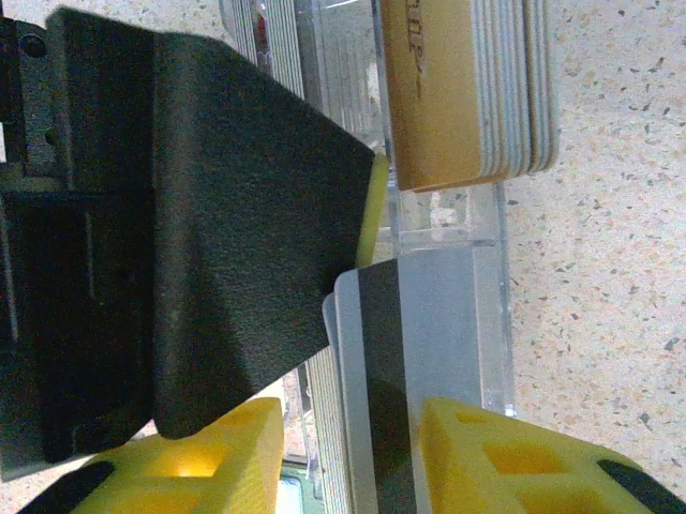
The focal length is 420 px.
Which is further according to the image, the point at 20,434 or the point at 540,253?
the point at 540,253

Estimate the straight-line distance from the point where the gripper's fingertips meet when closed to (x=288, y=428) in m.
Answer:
0.143

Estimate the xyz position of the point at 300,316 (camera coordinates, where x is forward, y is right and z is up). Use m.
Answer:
(0.074, -0.008, -0.010)

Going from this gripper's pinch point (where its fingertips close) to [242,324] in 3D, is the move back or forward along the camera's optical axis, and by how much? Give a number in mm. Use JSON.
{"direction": "back", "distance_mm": 27}

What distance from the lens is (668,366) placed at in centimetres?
16.1

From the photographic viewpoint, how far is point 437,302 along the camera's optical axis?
0.301 feet

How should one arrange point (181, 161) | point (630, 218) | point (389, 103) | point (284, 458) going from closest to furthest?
point (181, 161) → point (389, 103) → point (630, 218) → point (284, 458)

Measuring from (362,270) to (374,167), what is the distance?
18 mm

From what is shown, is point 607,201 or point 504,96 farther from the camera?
point 607,201

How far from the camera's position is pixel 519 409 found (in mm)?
182

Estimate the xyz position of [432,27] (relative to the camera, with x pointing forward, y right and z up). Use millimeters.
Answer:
(74, 16, 42)

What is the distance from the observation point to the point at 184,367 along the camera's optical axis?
0.204 ft

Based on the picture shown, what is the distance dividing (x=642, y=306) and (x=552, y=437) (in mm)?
123

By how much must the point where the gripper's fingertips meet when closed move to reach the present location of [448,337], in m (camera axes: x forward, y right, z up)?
(0.002, 0.022, 0.017)

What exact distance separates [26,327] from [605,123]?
18.2 centimetres

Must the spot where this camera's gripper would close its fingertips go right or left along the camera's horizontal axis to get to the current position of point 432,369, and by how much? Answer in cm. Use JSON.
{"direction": "right", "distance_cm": 1.8}

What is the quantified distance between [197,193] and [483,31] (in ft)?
0.159

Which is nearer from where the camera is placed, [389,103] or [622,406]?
[389,103]

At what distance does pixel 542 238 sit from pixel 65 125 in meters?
0.165

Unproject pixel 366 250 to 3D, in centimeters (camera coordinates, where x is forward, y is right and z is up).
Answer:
(7.9, 0.4, 0.2)

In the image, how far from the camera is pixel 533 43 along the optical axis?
0.200 feet

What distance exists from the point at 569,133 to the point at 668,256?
0.194 feet

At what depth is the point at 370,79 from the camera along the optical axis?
0.174 metres

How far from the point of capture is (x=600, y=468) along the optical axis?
0.060 metres

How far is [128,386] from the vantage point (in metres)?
0.064

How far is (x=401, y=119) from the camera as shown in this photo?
0.092m

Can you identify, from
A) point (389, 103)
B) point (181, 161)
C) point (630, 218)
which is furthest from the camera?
point (630, 218)
